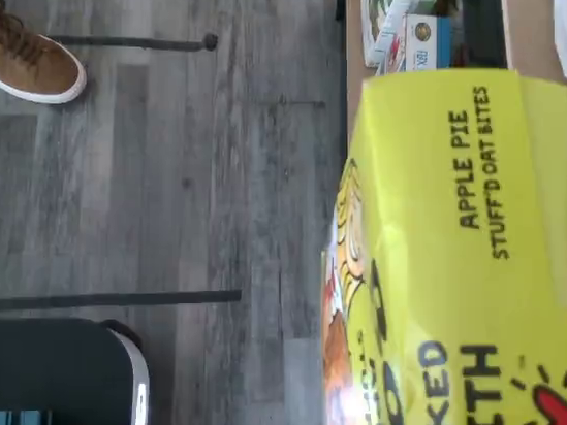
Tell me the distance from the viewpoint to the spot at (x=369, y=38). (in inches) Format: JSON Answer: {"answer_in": 40.7}
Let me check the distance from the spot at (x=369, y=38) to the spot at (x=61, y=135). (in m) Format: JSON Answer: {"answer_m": 0.549}
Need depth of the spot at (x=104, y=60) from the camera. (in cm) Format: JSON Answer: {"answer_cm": 114.9}
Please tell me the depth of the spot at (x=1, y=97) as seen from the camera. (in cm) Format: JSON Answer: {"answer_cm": 112.0}
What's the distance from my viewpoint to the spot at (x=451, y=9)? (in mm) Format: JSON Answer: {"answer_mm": 914}
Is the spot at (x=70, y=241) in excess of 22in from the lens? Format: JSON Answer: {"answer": true}
